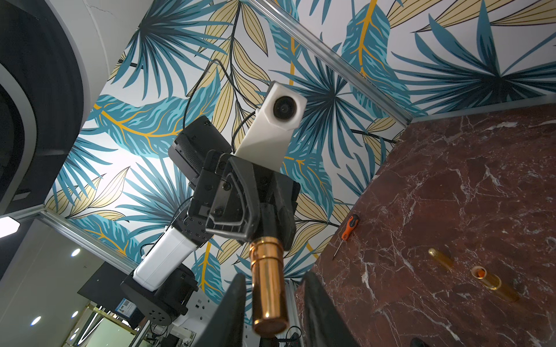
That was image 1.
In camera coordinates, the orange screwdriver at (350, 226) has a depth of 24 inches.
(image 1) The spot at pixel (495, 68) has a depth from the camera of 15 inches.
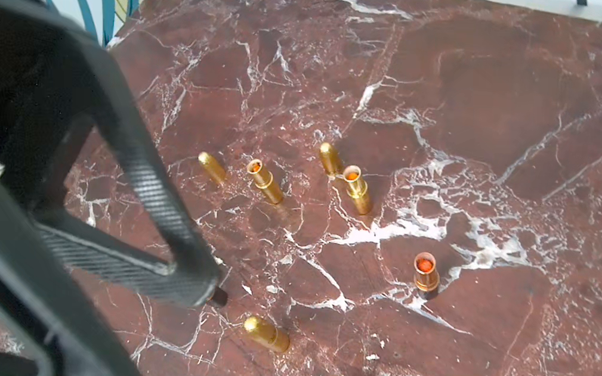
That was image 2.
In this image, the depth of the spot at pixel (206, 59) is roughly 24 inches.
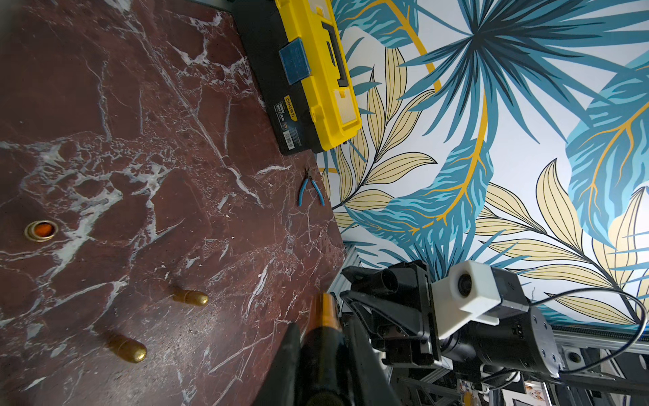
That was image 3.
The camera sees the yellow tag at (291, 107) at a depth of 21 inches.
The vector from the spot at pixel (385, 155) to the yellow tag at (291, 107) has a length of 12 inches.
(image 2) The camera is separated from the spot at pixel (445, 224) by 15 inches.
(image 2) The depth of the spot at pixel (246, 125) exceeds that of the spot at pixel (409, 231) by 5 inches.
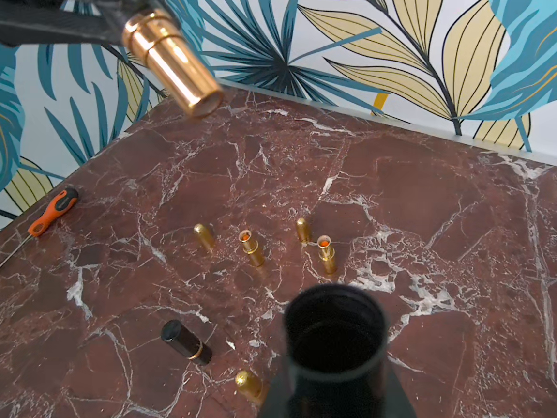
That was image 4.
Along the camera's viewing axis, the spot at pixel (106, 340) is 18 inches out.
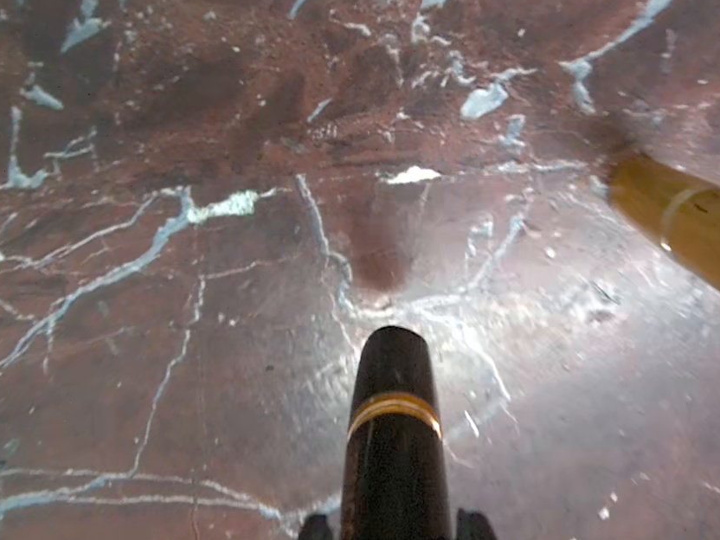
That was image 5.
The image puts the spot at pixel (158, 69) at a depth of 6 inches.
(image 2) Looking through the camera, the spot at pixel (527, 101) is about 16 inches away.
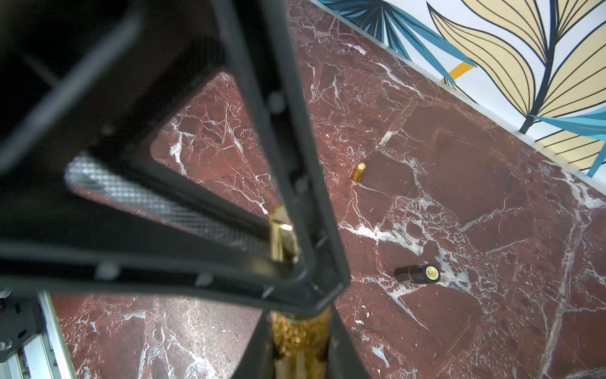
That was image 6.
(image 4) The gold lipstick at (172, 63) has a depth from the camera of 5 inches.
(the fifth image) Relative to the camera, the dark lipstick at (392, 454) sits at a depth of 4 inches.
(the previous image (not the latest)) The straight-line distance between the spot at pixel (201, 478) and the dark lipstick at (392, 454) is 4 inches.
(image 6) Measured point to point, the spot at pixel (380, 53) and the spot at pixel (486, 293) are 17 inches apart.
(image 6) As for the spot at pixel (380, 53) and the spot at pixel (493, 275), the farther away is the spot at pixel (380, 53).
